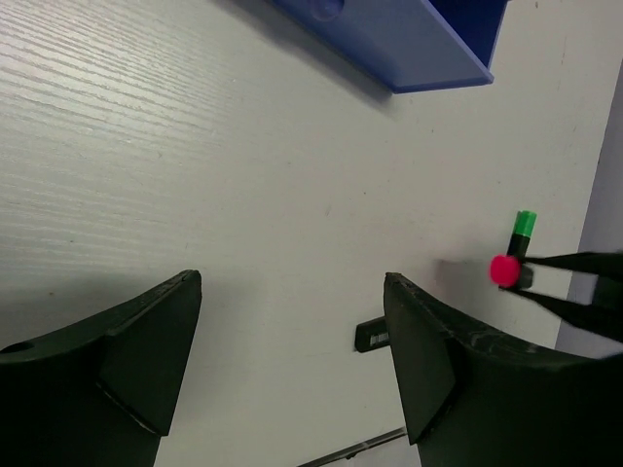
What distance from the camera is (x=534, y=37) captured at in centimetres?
43.6

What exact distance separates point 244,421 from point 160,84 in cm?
21.5

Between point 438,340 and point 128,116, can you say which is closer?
point 438,340

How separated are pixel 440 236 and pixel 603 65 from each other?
502 mm

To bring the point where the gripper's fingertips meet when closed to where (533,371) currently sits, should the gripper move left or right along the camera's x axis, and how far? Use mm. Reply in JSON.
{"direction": "right", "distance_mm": 36}

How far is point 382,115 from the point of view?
0.292 m

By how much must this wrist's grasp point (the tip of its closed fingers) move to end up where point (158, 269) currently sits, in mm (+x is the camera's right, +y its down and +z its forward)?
(-72, 0, 52)

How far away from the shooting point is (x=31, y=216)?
0.162m

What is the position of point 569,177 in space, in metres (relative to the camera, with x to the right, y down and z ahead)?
(0.423, -0.095, 0.601)

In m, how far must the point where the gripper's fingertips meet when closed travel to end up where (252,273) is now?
0.096

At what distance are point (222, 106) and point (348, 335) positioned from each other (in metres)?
0.201

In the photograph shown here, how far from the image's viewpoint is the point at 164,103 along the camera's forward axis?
0.621 feet

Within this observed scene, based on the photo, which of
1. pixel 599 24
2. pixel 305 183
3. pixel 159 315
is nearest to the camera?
pixel 159 315

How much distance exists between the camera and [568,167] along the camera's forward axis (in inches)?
23.07

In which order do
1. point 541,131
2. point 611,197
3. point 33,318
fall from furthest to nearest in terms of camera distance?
point 611,197
point 541,131
point 33,318

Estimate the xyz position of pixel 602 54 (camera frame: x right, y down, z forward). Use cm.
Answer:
(47.0, -28.8, 59.8)

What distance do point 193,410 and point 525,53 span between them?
0.488m

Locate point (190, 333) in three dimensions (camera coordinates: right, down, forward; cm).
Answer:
(-4.1, 3.5, 13.7)

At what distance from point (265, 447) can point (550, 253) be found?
0.553 meters

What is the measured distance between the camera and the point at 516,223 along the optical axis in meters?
0.491

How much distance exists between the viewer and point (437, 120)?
1.117 ft

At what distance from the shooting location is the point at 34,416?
60 millimetres

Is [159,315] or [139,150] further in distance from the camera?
[139,150]

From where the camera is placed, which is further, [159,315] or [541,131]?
[541,131]

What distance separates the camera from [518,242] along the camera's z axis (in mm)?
485

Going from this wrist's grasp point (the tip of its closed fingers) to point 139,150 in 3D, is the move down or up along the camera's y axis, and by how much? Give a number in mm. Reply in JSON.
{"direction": "up", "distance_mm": 59}

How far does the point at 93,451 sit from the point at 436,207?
0.340m
